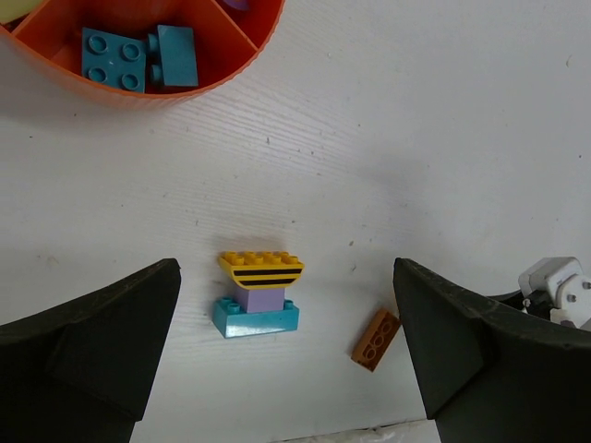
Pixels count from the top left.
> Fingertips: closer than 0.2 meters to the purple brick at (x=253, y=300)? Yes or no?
yes
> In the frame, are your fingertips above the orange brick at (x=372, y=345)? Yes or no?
Yes.
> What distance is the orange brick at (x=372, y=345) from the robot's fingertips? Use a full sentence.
Right now, the orange brick at (x=372, y=345) is 27 centimeters from the gripper tips.
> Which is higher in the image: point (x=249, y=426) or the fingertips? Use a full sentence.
The fingertips are higher in the image.
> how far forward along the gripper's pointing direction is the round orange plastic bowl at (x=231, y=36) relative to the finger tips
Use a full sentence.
The remaining forward travel before the fingers are even with the round orange plastic bowl at (x=231, y=36) is 11 centimeters.
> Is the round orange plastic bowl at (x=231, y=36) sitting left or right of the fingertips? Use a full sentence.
The side of the gripper that the round orange plastic bowl at (x=231, y=36) is on is the left.
